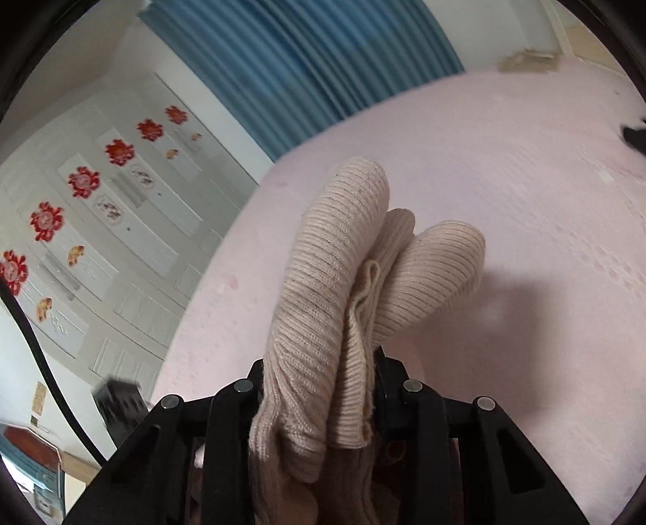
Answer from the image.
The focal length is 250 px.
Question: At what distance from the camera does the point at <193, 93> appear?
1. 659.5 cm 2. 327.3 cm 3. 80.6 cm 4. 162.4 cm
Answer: 4

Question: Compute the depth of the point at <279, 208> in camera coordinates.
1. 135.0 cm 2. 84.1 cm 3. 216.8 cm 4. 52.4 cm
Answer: 2

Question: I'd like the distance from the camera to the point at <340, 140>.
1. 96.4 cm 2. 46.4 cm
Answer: 1

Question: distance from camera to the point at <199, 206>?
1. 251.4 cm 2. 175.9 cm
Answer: 2

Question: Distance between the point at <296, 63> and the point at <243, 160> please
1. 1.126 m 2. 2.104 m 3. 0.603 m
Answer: 1

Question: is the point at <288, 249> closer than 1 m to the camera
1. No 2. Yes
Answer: 2

